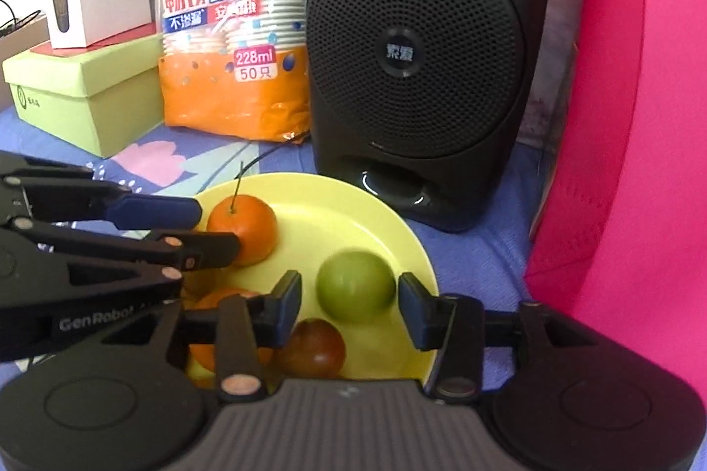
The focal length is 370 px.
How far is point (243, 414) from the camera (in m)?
0.048
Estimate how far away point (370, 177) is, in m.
0.228
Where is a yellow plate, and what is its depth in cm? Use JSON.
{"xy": [323, 215], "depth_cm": 22.9}
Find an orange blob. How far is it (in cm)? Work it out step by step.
Location: (244, 215)
Edge pixels: (224, 199), (268, 255)
Size in pixels = sqrt((268 - 224)^2 + (255 - 199)^2) = 71 px
Physical size ≈ 4.1 cm
Distance from the camera = focal length * physical size / size in pixels = 370 * 4.1 / 71 = 21.4 cm
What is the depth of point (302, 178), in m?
0.232
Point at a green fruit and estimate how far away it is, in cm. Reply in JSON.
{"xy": [353, 295], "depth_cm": 16.1}
